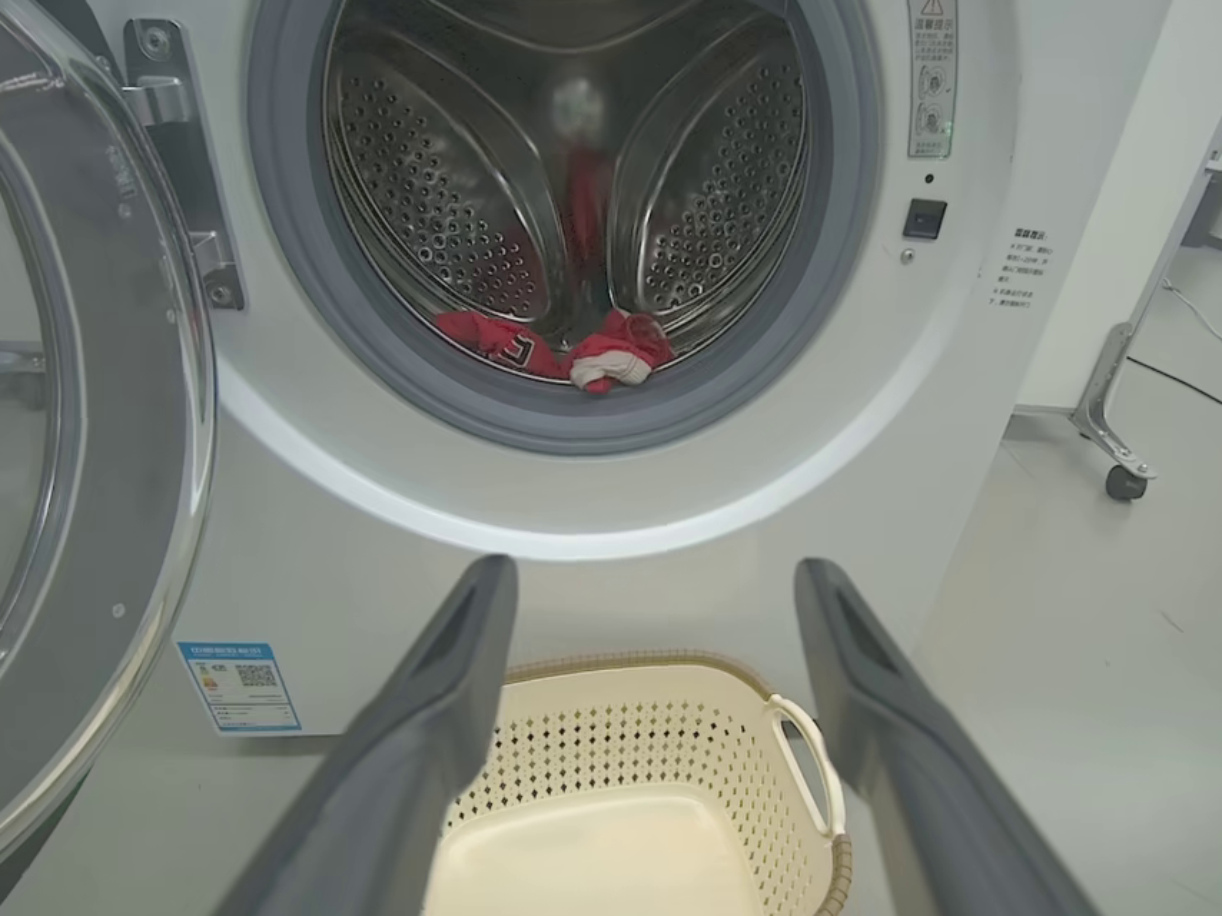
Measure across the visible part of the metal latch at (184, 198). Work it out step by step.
Actual span ≈ 12.9 cm
Edge pixels: (142, 19), (209, 302)
Span in pixels = √((209 − 142)² + (302 − 19)²) = 291 px
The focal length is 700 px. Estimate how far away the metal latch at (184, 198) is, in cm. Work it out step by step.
Distance = focal length × actual span ÷ span in pixels = 700 × 12.9 ÷ 291 = 31.0 cm
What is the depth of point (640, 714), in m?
0.509
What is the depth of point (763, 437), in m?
0.445
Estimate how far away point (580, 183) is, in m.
0.679
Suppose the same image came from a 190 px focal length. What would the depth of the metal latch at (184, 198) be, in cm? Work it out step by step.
Distance = focal length × actual span ÷ span in pixels = 190 × 12.9 ÷ 291 = 8.4 cm
